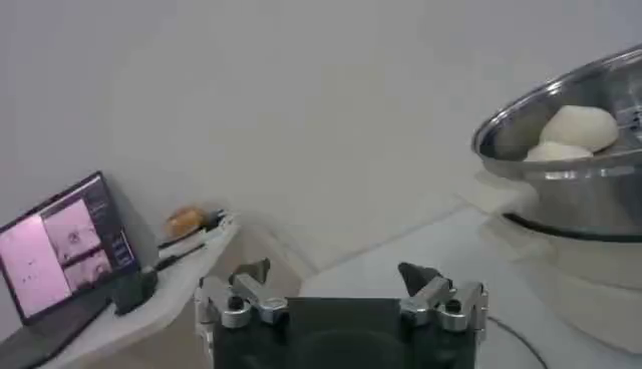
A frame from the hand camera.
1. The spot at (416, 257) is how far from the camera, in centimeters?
64.0 centimeters.
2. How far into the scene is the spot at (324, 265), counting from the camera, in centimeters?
78.5 centimeters.
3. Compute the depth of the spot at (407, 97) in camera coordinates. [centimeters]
65.3 centimeters.
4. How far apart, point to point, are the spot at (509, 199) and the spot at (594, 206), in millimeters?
59 millimeters.
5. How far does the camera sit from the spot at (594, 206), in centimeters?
25.3 centimeters.
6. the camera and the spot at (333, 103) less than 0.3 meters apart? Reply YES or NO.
NO.
